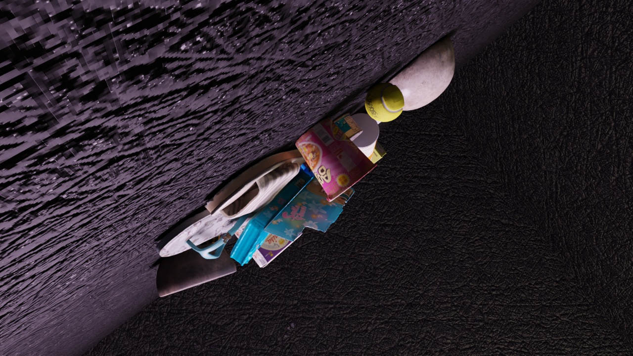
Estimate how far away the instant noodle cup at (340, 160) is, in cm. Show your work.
Endpoints: (309, 129), (353, 185)
True size ≈ 11.3 cm
Size in pixels = √((353 - 309)² + (185 - 129)²) = 71 px
Focal length ≈ 450 px
Depth = focal length × true size / size in pixels = 450 × 11.3 / 71 = 71.6 cm
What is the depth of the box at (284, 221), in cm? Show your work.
Endpoints: (230, 257), (352, 189)
True size ≈ 24.7 cm
Size in pixels = √((352 - 230)² + (257 - 189)²) = 140 px
Depth = focal length × true size / size in pixels = 450 × 24.7 / 140 = 79.4 cm
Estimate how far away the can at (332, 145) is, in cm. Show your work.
Endpoints: (301, 156), (369, 156)
True size ≈ 13.0 cm
Size in pixels = 369 - 301 = 68 px
Depth = focal length × true size / size in pixels = 450 × 13.0 / 68 = 86.0 cm
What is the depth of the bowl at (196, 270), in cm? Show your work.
Endpoints: (156, 287), (234, 261)
True size ≈ 17.1 cm
Size in pixels = √((234 - 156)² + (287 - 261)²) = 82 px
Depth = focal length × true size / size in pixels = 450 × 17.1 / 82 = 93.8 cm
